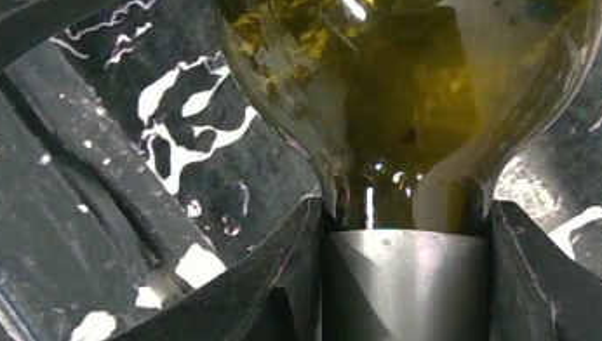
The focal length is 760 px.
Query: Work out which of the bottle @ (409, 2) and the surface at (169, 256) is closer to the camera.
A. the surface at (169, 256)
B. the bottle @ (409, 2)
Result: B
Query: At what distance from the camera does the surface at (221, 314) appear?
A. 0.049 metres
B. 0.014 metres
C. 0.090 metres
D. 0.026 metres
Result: C
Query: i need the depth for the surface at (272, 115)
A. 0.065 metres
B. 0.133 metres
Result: B
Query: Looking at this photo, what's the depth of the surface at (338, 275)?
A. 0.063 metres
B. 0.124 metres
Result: B
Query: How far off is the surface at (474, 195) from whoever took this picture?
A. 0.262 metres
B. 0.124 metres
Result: B
